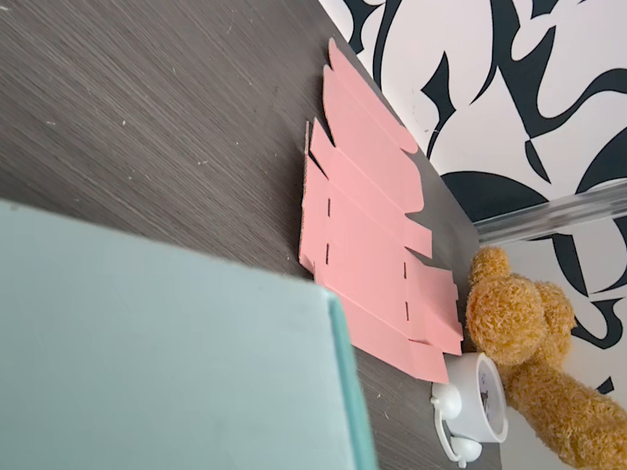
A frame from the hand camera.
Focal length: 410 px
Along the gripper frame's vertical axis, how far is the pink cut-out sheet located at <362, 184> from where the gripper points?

0.082 meters down

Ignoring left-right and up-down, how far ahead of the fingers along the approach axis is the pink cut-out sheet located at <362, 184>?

0.341 meters

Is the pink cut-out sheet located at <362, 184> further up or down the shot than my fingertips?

up

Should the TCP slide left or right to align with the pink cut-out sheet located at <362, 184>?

right

